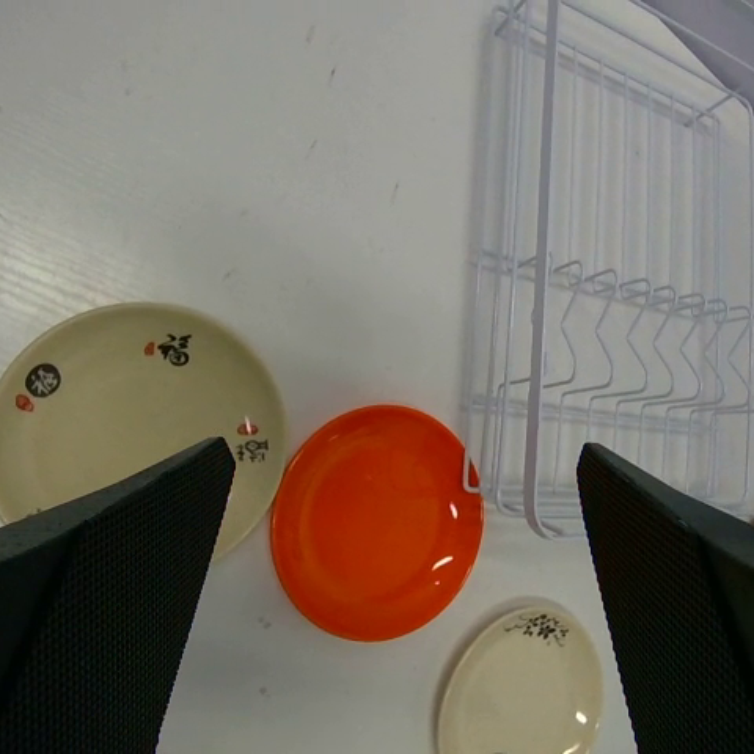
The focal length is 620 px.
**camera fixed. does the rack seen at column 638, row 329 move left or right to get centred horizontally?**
Left.

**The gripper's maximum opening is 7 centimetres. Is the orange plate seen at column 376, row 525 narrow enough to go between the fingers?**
No.

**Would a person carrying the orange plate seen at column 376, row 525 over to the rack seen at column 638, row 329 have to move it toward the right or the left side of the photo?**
Right.

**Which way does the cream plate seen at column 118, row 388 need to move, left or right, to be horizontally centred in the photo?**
Right.

